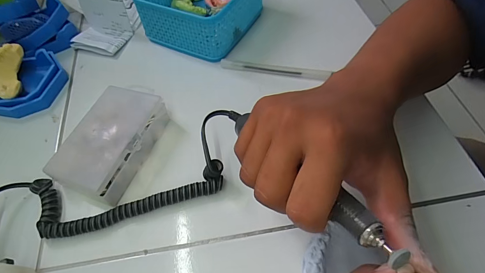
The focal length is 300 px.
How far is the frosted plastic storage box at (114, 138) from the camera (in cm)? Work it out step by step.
Edge pixels: (143, 92), (76, 192)
Actual span ≈ 12.2 cm
Span in the image = √((143 − 76)² + (192 − 92)²) = 120 px
Distance = focal length × actual span / span in the image = 300 × 12.2 / 120 = 30.5 cm
